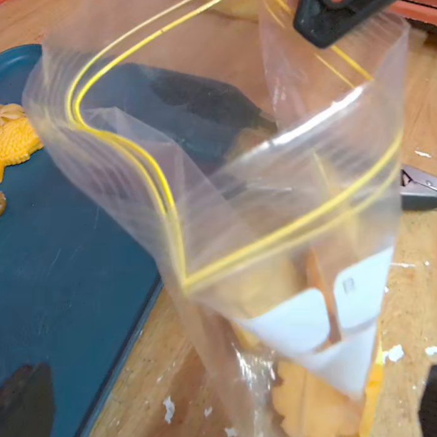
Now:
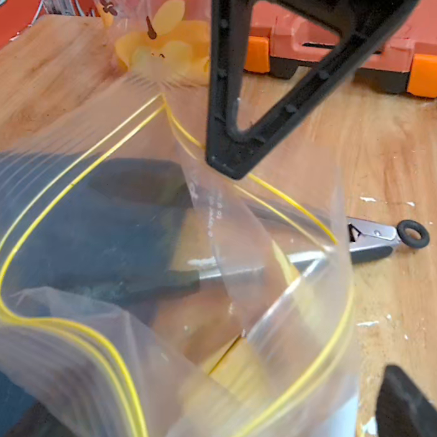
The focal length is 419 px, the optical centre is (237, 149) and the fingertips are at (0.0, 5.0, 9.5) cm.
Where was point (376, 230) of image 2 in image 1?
[428, 181]
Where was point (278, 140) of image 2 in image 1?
[368, 14]
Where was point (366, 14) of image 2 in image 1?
out of view
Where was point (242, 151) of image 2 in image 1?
[331, 20]
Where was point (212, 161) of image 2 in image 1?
[300, 26]
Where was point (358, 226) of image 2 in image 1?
[410, 173]
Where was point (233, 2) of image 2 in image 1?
out of view
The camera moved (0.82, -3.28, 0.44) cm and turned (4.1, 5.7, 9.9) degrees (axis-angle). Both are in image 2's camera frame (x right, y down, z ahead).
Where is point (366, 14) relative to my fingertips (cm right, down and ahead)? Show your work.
Match in image 1: out of view, so can't triangulate
Depth ~ 13.2 cm
Right of the camera ~ 4.0 cm
Down from the camera ~ -4.0 cm
Offset = (right, down, depth) - fingertips = (4.0, -4.0, 13.2) - (0.0, 5.0, 9.5) = (4.0, -9.0, 3.7) cm
Would the fingertips close on that exact spot? no
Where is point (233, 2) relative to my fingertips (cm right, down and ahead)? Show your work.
Match in image 1: out of view, so can't triangulate
Depth ~ 13.7 cm
Right of the camera ~ -0.2 cm
Down from the camera ~ -4.5 cm
Offset = (right, down, depth) - fingertips = (-0.2, -4.5, 13.7) - (0.0, 5.0, 9.5) = (-0.2, -9.5, 4.2) cm
Would the fingertips close on that exact spot? no
